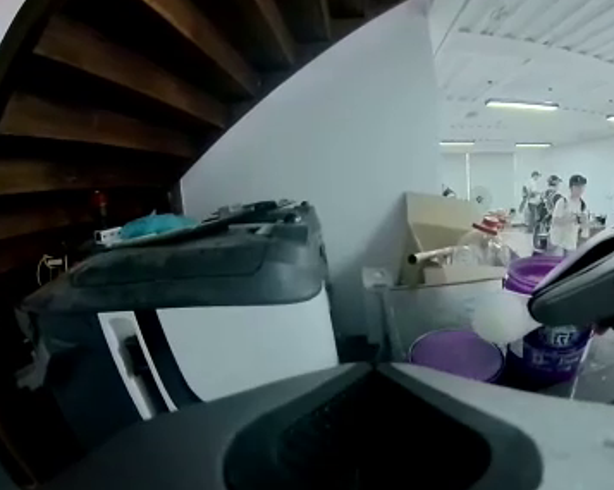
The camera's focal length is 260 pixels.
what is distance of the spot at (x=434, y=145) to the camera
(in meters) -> The spot at (x=434, y=145) sits about 1.41m away.
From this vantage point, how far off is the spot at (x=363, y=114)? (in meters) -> 1.42m.
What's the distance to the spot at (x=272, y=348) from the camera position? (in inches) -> Estimated at 17in.
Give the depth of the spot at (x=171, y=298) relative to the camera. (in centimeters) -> It's 38cm away.
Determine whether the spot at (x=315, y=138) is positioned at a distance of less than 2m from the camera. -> yep
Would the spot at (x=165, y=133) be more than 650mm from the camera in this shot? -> yep
